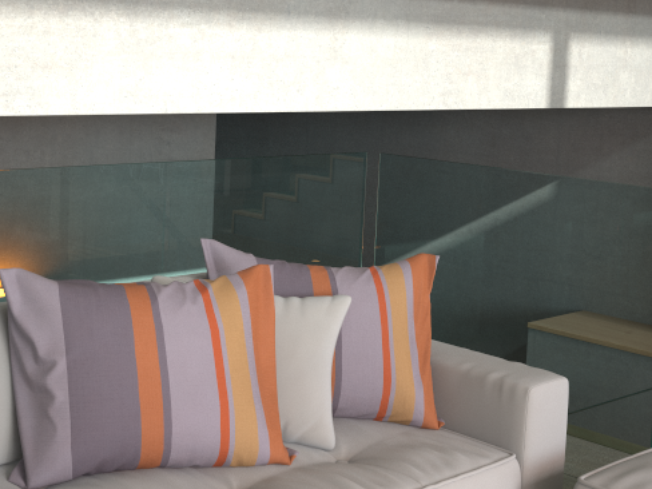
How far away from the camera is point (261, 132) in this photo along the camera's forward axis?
8596mm

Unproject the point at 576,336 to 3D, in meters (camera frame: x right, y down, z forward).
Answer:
(0.93, 0.34, 4.61)

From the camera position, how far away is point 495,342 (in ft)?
16.0

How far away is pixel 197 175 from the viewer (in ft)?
14.7

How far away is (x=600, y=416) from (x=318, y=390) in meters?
1.79

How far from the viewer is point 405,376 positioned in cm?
329

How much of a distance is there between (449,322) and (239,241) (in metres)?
0.96

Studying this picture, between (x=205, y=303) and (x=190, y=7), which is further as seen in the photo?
(x=190, y=7)

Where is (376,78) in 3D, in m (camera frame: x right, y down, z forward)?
(0.18, -0.62, 4.39)

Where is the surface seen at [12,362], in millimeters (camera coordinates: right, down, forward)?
(-765, 290, 2856)

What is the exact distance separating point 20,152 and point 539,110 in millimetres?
3180

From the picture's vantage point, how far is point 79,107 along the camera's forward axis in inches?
135

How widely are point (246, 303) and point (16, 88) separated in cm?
94

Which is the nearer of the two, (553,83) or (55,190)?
(55,190)

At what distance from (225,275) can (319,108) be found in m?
1.32

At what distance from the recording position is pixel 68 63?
3.38m

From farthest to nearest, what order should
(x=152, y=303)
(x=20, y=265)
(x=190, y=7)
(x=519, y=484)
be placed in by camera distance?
(x=20, y=265) > (x=190, y=7) > (x=519, y=484) > (x=152, y=303)

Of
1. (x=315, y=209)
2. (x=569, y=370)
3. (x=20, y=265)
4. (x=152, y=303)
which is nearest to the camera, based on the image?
(x=152, y=303)

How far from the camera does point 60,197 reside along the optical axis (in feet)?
13.3

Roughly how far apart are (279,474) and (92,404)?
19.5 inches

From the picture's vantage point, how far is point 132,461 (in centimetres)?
280

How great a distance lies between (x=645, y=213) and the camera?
4369 millimetres

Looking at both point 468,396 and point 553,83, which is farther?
point 553,83
